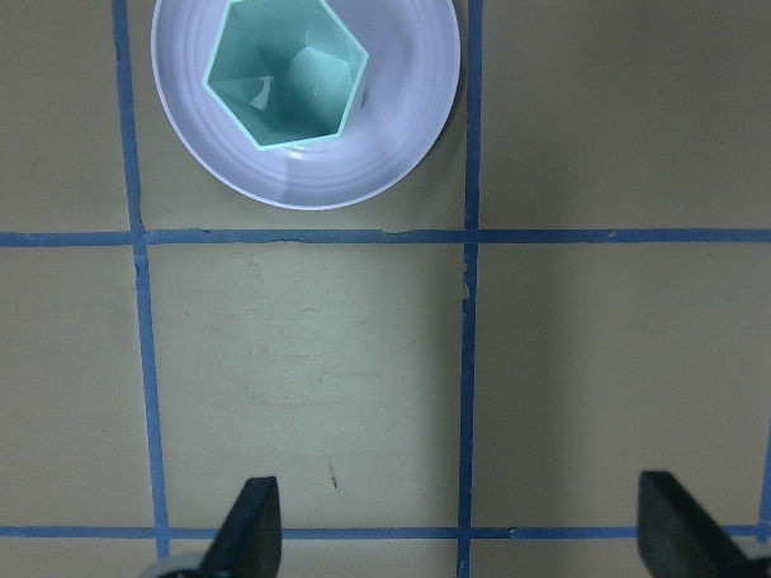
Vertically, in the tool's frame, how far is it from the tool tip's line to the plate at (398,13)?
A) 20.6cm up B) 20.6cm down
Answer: A
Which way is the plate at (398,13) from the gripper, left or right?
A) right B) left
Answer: B
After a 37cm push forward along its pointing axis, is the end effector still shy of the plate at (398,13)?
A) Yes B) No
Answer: B
